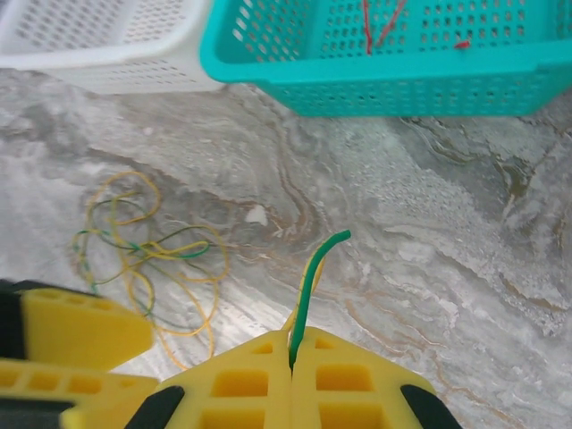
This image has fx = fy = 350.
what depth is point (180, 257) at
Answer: 31.9 cm
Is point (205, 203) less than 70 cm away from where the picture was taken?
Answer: Yes
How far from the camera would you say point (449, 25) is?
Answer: 29.6 cm
